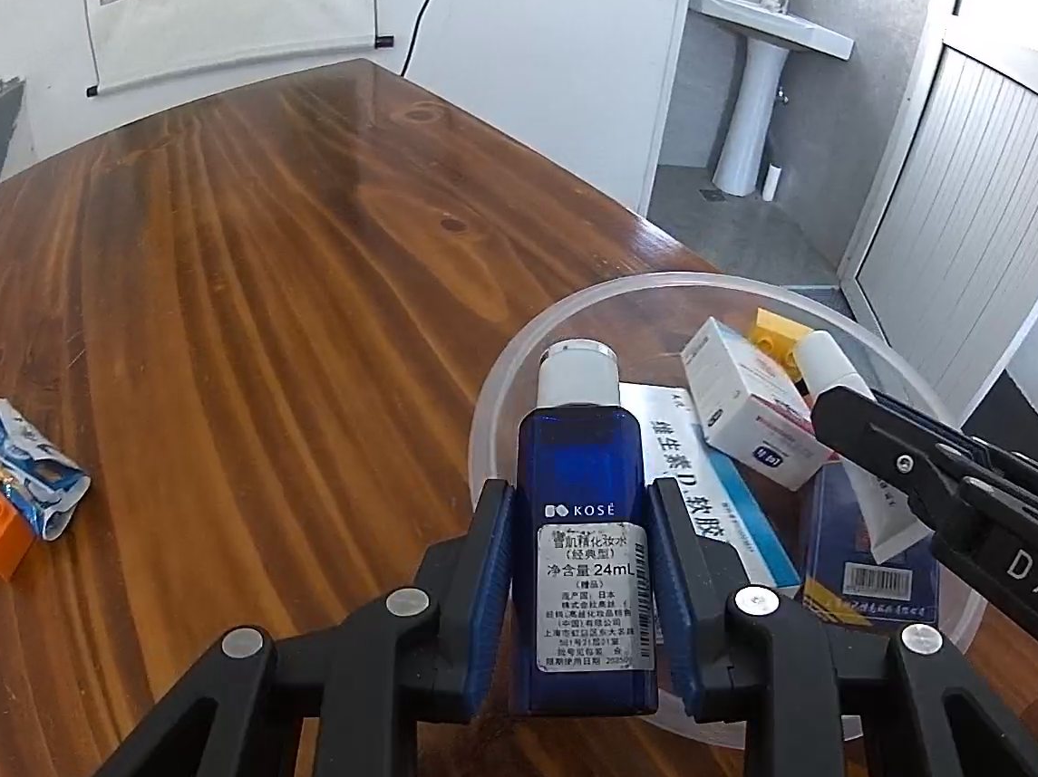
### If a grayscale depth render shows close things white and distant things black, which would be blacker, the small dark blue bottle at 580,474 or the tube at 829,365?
The tube.

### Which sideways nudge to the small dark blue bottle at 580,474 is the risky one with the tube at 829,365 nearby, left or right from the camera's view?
Right.

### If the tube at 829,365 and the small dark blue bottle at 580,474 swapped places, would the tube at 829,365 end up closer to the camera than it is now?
Yes.

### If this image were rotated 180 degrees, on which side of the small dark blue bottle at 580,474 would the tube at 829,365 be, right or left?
Left.

